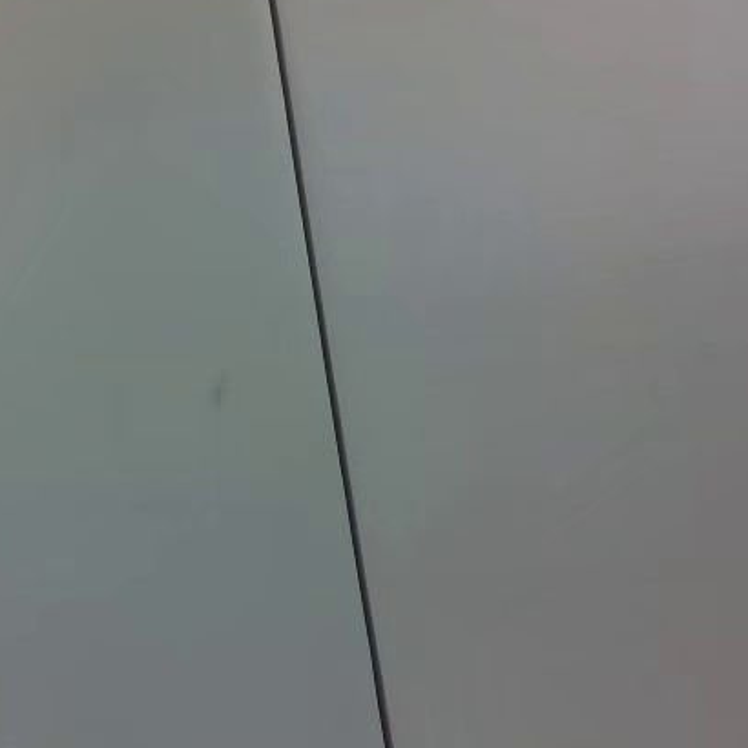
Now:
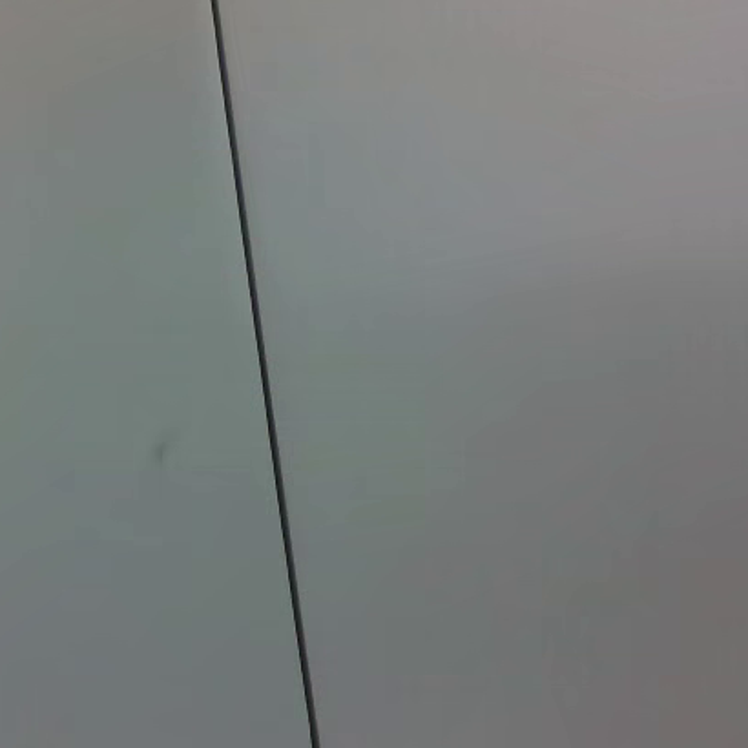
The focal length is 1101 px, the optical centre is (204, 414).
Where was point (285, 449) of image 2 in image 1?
[346, 417]
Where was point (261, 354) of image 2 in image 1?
[321, 323]
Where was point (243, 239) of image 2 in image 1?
[301, 208]
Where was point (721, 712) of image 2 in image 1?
out of view
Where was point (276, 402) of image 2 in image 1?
[336, 370]
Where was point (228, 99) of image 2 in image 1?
[283, 68]
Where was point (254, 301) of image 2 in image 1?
[313, 270]
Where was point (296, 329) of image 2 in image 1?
[355, 297]
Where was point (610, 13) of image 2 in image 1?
out of view
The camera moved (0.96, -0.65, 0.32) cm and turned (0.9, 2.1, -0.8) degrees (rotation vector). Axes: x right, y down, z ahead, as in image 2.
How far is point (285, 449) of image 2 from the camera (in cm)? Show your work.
Match in image 1: (346, 417)
Lens distortion: small
With the camera's turn undone = (346, 417) rotated by (-0.9, -2.1, 0.8) degrees = (305, 436)
Parallax in x = 305 - 285 = 20 px
Pixels from centre = 305 - 204 = 101 px
Depth = (focal length * move right - pixels from centre * move ahead) / parallax = (1101 * 0.96 - 101 * 0.32) / 20 = (1056.96 - 32.32) / 20 = 1024.64 / 20 = 51.2 cm
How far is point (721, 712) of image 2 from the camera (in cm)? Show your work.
Match in image 1: out of view, so can't triangulate
Estimated depth ~ 49.1 cm
